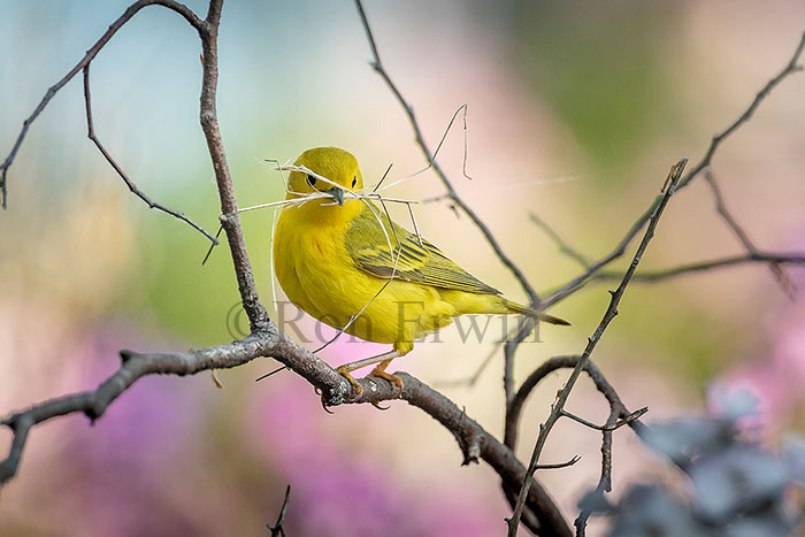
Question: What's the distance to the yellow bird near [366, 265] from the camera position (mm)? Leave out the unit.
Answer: 422

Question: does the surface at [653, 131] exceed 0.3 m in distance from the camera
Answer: yes

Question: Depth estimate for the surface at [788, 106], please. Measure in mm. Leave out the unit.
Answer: 600

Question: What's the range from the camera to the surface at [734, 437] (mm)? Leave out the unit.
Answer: 326

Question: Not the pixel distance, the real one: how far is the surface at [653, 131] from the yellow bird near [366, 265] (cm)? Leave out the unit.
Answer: 24.2

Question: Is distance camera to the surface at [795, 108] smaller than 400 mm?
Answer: no

